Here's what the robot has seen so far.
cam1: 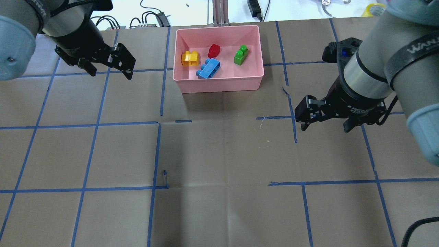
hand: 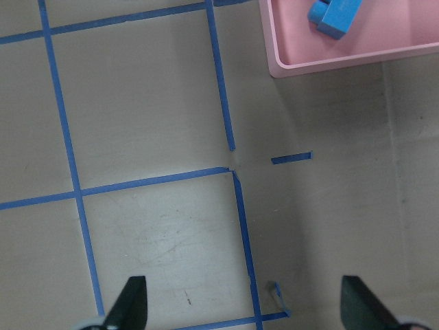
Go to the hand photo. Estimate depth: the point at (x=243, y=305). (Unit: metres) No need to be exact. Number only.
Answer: 0.51
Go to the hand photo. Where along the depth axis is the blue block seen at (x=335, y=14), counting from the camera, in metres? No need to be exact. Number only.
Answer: 0.43
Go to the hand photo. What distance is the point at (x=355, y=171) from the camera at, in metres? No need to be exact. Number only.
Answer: 0.49
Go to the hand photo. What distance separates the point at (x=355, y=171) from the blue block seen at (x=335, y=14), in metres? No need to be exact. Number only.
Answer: 0.22
